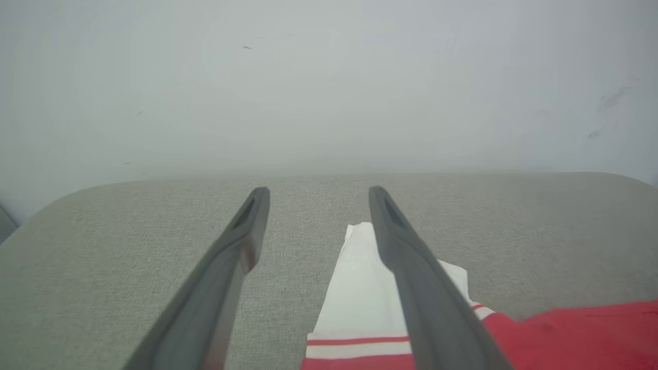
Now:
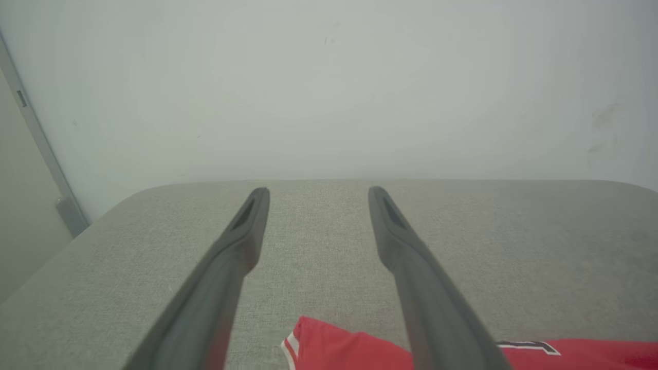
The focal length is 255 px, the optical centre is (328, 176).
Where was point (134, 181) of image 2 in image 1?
[66, 177]
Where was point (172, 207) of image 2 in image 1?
[103, 236]
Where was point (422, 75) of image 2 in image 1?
[426, 46]
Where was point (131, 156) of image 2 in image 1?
[56, 147]
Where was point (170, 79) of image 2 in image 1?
[92, 46]
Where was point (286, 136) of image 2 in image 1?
[256, 121]
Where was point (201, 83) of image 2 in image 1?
[136, 51]
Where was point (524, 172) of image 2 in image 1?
[522, 160]
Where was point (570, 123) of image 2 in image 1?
[577, 107]
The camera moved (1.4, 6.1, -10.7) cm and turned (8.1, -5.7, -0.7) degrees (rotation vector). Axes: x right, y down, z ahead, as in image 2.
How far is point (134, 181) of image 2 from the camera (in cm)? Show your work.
Match in image 1: (66, 177)
Lens distortion: too large to triangulate
Estimated depth ≈ 69.2 cm
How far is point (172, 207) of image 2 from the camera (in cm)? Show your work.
Match in image 1: (103, 236)
Lens distortion: too large to triangulate
Estimated depth ≈ 42.1 cm
